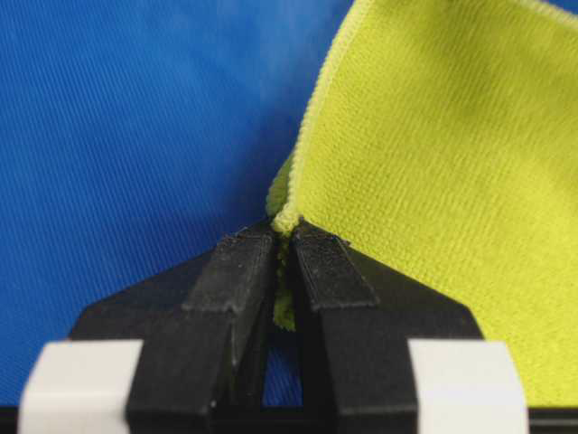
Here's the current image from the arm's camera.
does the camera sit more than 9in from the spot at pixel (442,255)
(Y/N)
N

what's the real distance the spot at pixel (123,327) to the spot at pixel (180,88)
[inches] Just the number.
5

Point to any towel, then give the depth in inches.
(433,181), 7in

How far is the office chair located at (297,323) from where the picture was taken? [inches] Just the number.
not in this picture

